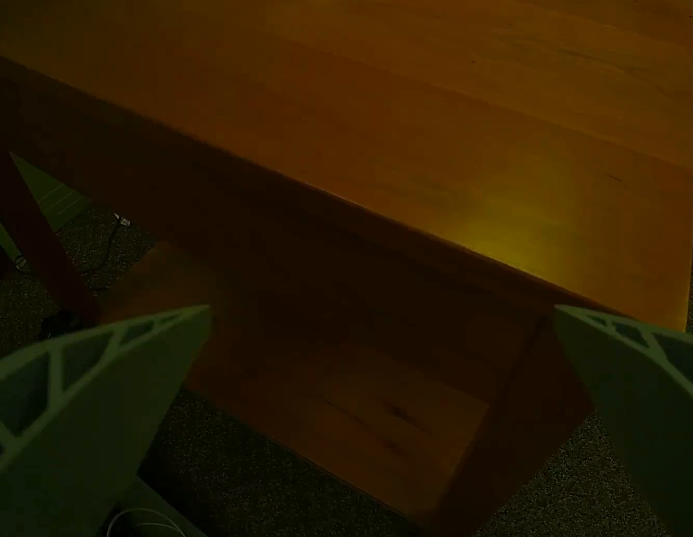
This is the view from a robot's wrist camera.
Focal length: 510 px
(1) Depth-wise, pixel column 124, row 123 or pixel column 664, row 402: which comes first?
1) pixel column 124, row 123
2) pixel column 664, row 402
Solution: 2) pixel column 664, row 402
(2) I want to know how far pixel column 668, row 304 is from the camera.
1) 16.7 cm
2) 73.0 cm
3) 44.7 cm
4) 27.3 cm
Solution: 1) 16.7 cm
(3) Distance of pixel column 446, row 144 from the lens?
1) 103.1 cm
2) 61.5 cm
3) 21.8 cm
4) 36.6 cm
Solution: 3) 21.8 cm
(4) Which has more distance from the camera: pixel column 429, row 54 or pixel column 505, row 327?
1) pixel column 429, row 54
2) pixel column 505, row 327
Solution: 1) pixel column 429, row 54
